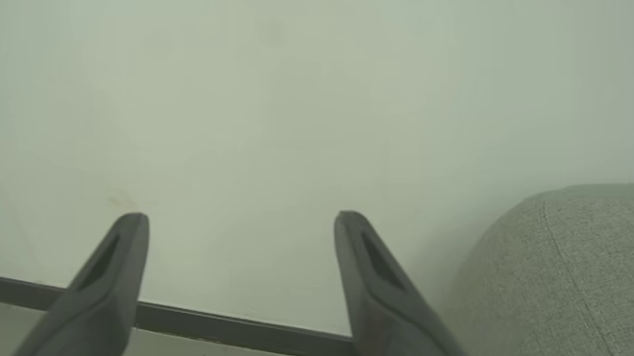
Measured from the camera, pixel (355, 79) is 43.4 centimetres away.
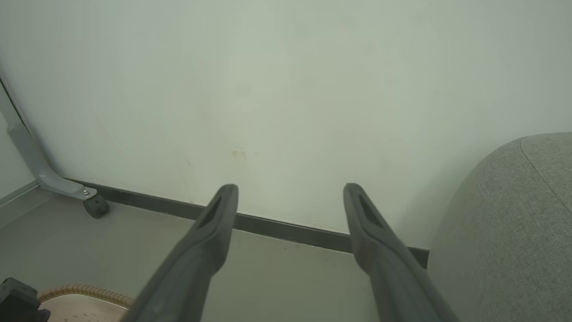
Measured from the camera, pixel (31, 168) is 75.2 centimetres away.
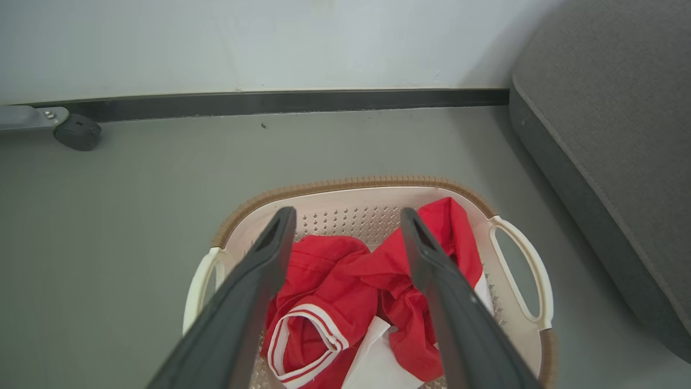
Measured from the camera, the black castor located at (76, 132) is 40.5 centimetres away.
